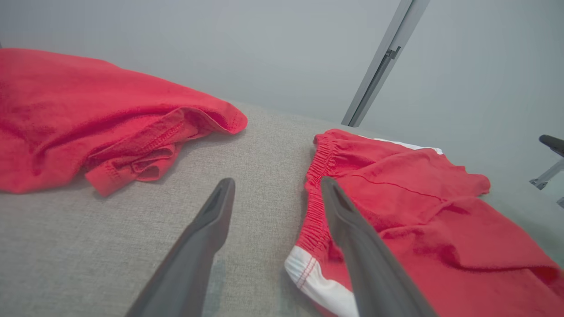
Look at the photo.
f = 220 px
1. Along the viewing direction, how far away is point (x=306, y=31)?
54.8 centimeters
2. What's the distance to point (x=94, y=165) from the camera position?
15.6 centimeters
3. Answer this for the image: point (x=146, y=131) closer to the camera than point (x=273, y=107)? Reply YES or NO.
YES
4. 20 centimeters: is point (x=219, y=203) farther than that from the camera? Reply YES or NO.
NO
